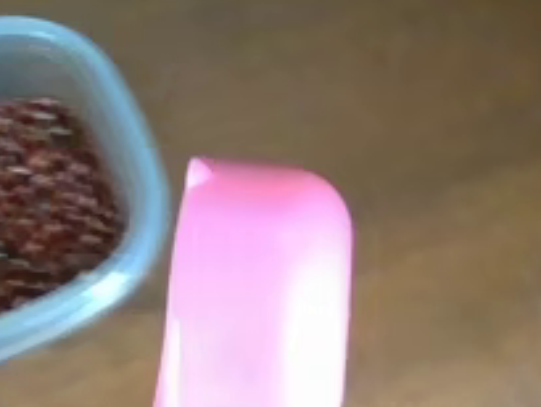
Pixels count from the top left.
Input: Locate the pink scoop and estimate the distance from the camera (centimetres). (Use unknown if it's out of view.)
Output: column 257, row 305, 10.4 centimeters
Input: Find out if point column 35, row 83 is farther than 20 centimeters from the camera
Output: Yes
